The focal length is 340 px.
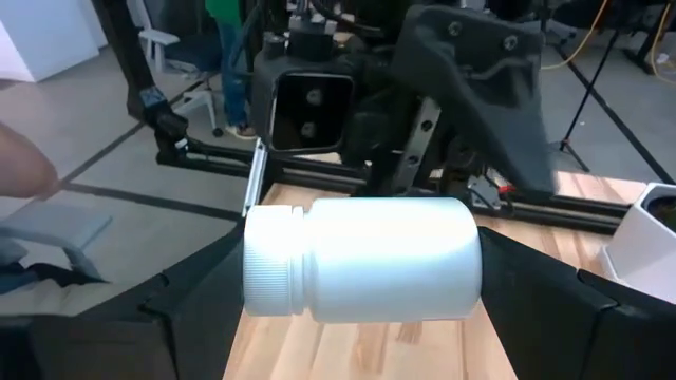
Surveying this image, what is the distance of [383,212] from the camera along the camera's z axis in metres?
0.105

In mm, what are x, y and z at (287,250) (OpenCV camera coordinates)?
(-14, 18, 98)

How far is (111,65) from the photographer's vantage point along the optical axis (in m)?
3.619

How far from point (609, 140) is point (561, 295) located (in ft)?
10.723

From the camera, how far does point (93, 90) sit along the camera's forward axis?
10.437 feet

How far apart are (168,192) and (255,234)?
2.199 meters

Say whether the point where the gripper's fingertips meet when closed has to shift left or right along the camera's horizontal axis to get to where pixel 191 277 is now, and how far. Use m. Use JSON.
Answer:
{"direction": "left", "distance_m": 0.041}

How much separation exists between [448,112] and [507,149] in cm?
2.7

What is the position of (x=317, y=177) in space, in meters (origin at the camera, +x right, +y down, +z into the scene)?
(-0.039, -0.021, 0.713)

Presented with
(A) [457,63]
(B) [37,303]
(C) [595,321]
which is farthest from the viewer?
(B) [37,303]

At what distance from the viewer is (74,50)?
3608 millimetres

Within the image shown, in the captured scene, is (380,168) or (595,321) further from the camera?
(380,168)

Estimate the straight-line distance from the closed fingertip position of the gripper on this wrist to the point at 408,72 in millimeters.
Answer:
66

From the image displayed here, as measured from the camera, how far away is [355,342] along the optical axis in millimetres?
457

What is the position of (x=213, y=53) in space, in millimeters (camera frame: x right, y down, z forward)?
(-797, -877, 2230)

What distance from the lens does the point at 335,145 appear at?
0.173 m

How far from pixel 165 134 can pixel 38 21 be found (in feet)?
12.534

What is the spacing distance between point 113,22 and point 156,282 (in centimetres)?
70.1

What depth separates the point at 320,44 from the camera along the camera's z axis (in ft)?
0.477

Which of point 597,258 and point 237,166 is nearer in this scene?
point 597,258

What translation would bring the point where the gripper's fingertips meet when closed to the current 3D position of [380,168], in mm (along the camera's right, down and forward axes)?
(11, -28, 56)

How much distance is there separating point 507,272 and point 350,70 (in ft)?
0.338

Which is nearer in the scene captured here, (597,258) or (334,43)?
(334,43)

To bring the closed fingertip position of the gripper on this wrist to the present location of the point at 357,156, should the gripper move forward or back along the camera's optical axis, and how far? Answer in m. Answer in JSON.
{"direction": "forward", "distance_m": 0.057}

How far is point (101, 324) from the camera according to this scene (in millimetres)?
47

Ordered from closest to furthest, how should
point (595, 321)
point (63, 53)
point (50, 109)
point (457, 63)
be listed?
point (595, 321) < point (457, 63) < point (50, 109) < point (63, 53)

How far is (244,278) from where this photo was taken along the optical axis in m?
0.097
